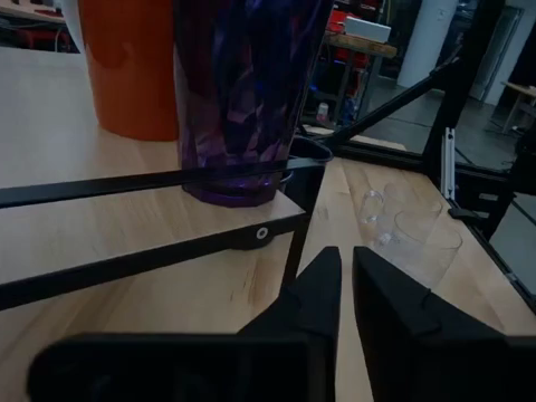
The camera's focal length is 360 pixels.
Input: What distance along the pointing axis separates the jaws from the orange mug?
Output: 147 mm.
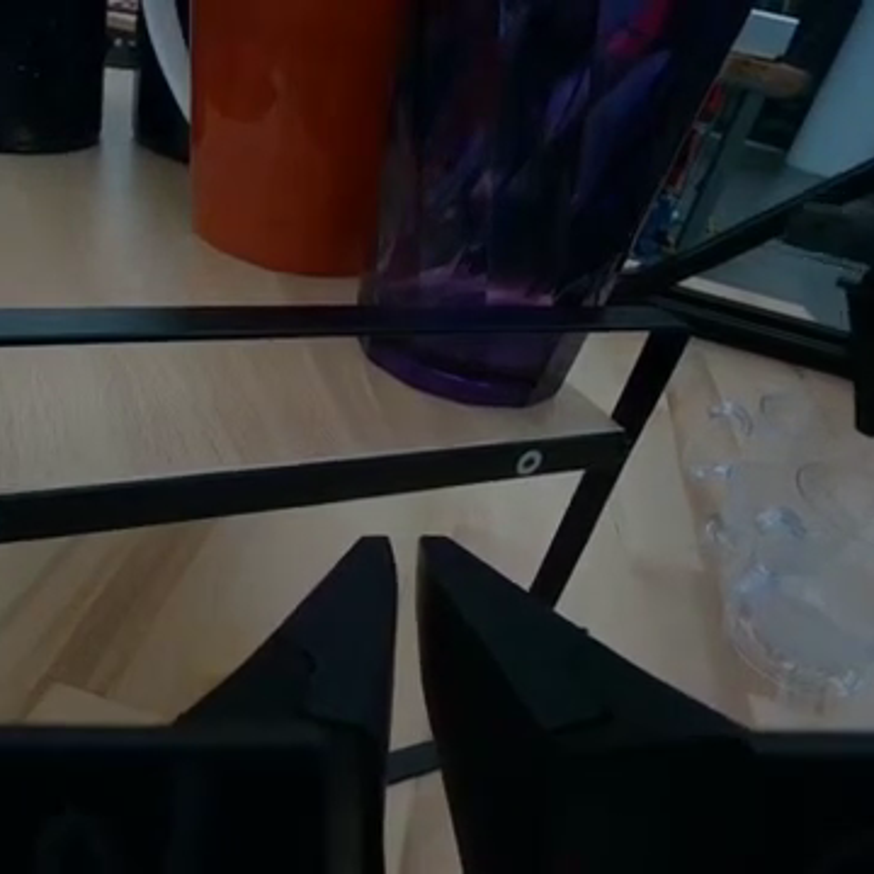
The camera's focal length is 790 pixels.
Input: What distance along the pointing axis separates the jaws from the orange mug?
Output: 171 mm.
